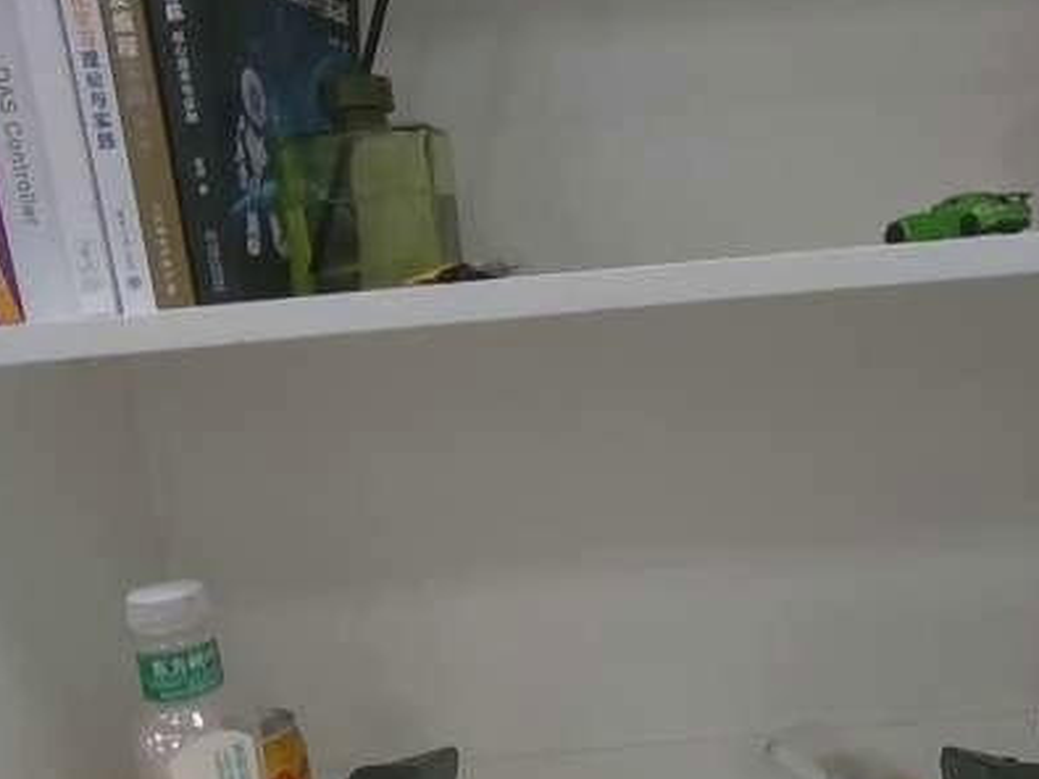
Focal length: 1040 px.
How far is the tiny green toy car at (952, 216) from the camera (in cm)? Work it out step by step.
Actual span ~ 7.3 cm
Edge pixels: (894, 222), (1032, 209)
Apparent span = sqrt((1032 - 894)**2 + (222 - 209)**2) = 139 px
Distance from the camera = focal length * actual span / apparent span = 1040 * 7.3 / 139 = 54.6 cm
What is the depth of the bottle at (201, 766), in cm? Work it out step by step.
Actual span ~ 5.9 cm
Edge pixels: (141, 777), (258, 757)
Apparent span = sqrt((258 - 141)**2 + (777 - 757)**2) = 119 px
Distance from the camera = focal length * actual span / apparent span = 1040 * 5.9 / 119 = 51.6 cm
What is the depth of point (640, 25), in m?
0.666
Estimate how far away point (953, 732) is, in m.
0.752
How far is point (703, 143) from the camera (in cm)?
68.4
